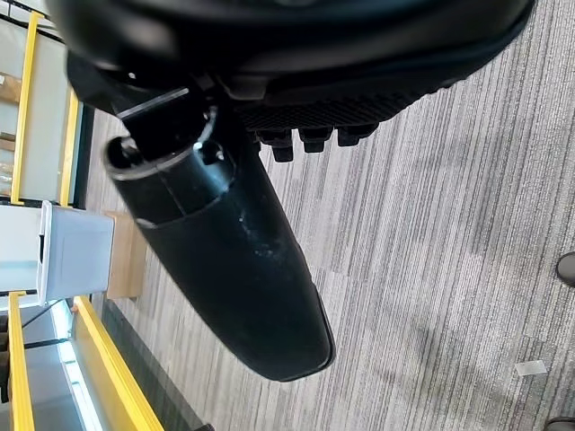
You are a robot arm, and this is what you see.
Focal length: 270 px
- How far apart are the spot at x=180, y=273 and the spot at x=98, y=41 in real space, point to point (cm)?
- 4.6 cm
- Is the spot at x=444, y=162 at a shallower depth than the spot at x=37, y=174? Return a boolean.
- true
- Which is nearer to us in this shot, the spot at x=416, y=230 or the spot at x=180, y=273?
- the spot at x=180, y=273
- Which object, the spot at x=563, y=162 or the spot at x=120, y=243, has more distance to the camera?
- the spot at x=120, y=243
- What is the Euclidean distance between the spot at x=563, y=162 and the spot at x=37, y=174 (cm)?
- 267.0 cm
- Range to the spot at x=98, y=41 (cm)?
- 4.4 cm
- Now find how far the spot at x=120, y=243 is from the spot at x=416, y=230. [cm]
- 158.9 cm
